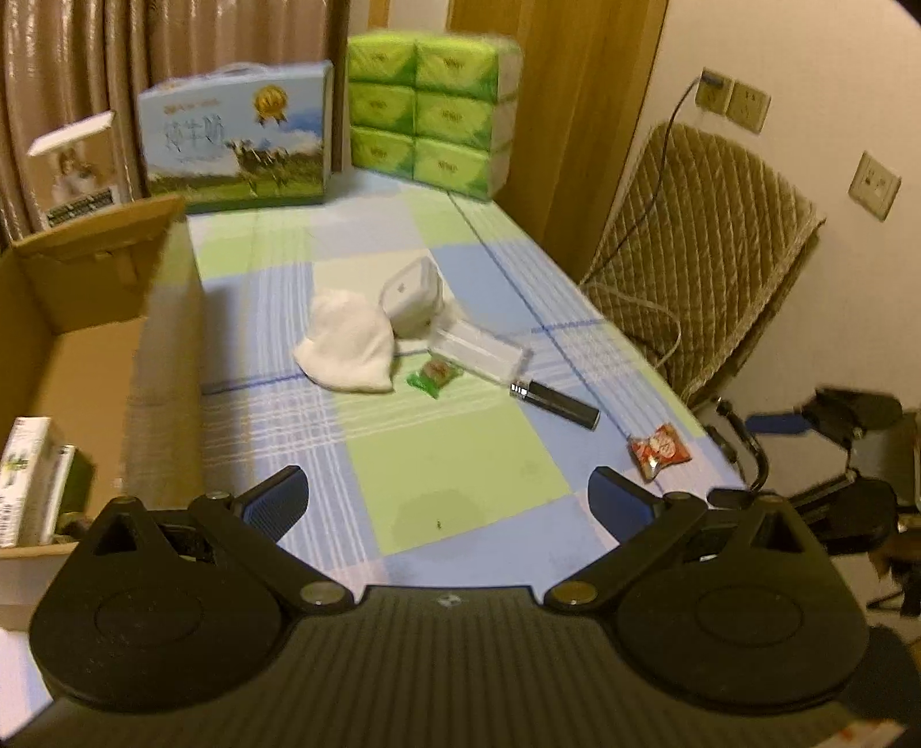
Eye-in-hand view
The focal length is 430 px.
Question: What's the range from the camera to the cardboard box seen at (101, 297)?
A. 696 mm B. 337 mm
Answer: B

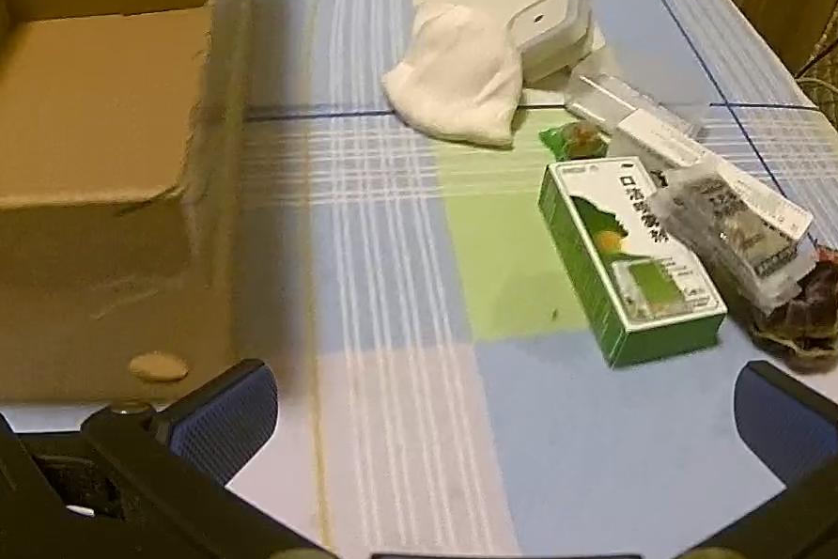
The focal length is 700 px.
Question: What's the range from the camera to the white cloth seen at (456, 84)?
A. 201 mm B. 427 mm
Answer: B

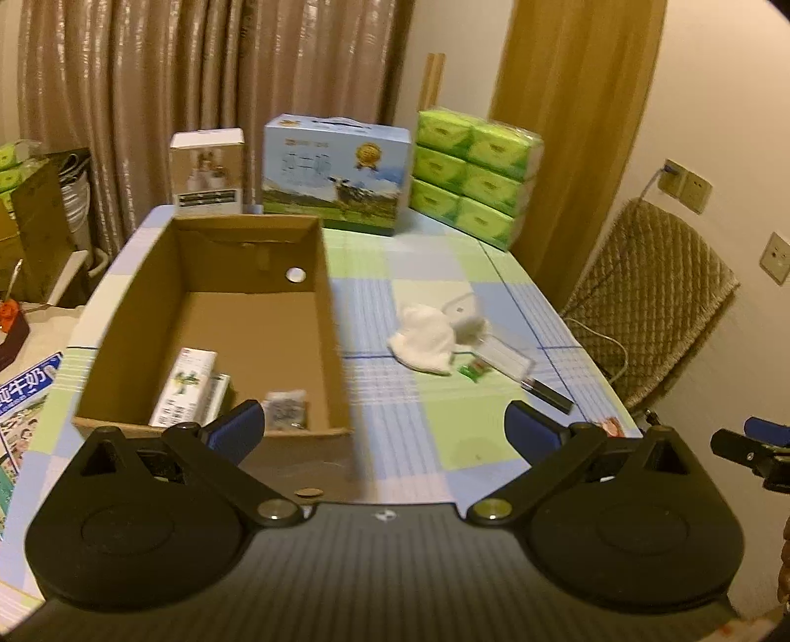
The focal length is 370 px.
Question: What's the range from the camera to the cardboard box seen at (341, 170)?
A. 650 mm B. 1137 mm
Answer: A

